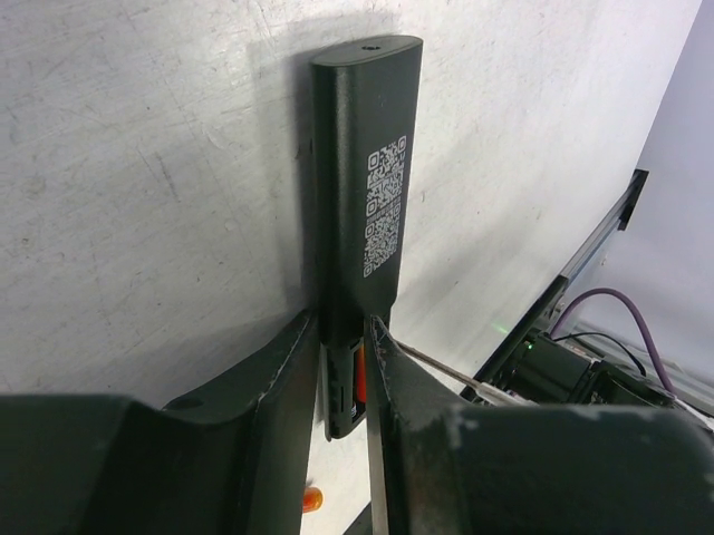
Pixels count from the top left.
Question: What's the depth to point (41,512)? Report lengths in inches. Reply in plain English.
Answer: Around 1.1 in.

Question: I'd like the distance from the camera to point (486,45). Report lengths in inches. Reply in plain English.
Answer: About 6.3 in.

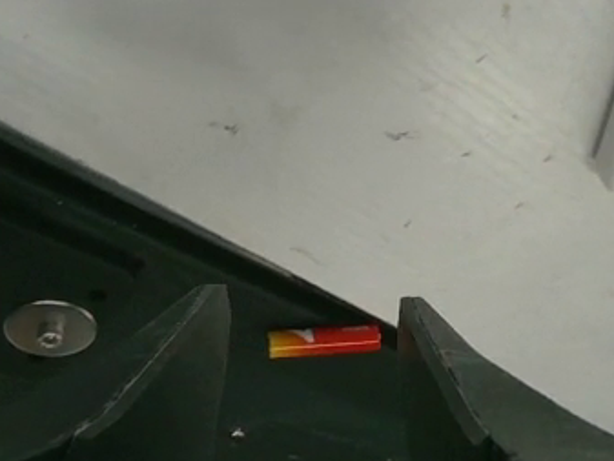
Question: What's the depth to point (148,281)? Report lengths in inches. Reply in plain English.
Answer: Around 9.8 in.

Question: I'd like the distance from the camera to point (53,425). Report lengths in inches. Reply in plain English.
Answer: About 3.1 in.

